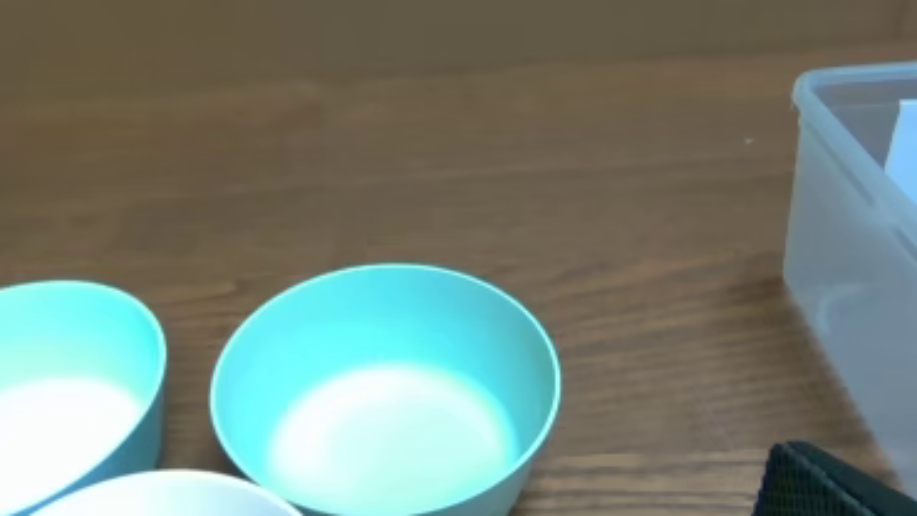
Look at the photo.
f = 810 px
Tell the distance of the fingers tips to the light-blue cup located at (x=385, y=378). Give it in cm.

24.2 cm

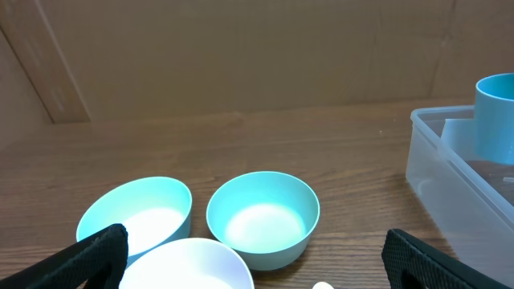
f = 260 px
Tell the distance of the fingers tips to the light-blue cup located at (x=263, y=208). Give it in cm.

24.1 cm

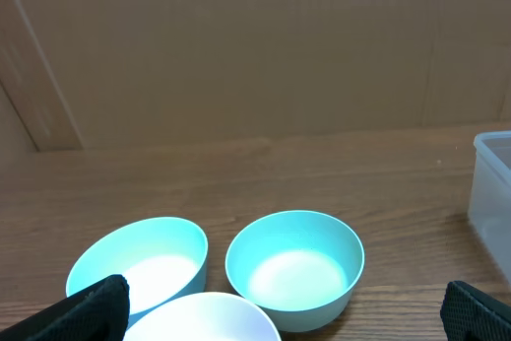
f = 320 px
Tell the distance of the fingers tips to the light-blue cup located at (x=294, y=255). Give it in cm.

24.1 cm

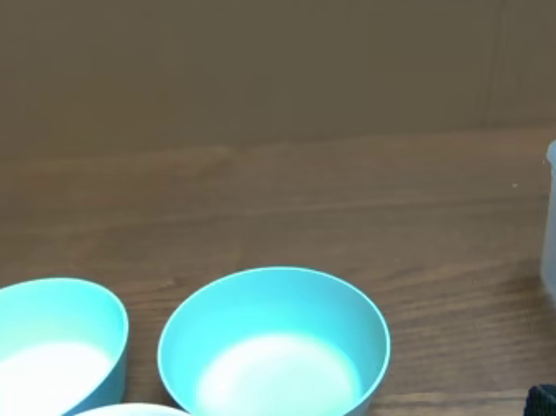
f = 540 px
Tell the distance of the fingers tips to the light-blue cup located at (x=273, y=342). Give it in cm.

24.1 cm

